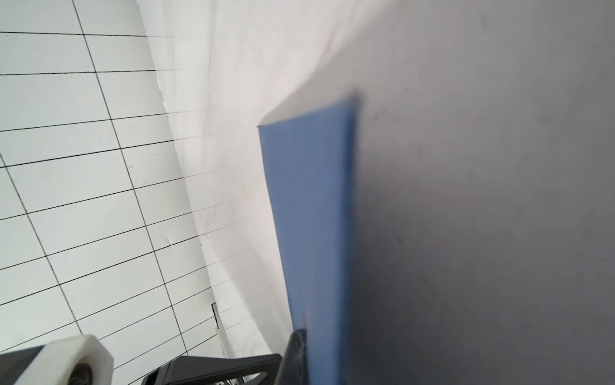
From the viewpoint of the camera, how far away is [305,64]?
0.071 m

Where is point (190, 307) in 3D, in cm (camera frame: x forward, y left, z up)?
(65.7, 30.6, -28.1)

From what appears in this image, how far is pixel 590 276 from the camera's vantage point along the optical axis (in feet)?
0.114

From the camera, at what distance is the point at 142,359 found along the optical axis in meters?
0.618

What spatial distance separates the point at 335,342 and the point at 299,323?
0.115 feet

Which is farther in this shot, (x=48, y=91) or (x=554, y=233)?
(x=48, y=91)

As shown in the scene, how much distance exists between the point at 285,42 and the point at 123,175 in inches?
23.87

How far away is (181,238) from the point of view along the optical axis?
0.622m

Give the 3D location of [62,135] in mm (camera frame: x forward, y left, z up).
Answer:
(487, 464, 100)

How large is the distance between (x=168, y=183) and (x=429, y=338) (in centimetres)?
63.7

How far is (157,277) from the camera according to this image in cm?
60.9

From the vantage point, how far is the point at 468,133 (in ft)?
0.141

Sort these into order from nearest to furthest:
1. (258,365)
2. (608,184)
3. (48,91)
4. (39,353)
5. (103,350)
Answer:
(608,184) → (39,353) → (103,350) → (258,365) → (48,91)

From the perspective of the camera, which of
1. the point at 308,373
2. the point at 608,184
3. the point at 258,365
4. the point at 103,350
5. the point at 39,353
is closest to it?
the point at 608,184

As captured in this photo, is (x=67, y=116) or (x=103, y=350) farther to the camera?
(x=67, y=116)

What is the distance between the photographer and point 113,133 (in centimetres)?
52.6

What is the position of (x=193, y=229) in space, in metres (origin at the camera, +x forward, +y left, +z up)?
(0.632, 0.284, -0.086)

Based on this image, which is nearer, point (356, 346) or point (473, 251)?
point (473, 251)

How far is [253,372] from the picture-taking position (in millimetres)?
167

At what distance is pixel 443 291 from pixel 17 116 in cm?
68.6

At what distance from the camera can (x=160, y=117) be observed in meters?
0.560

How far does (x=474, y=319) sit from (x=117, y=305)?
733 millimetres

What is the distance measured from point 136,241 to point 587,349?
695 mm
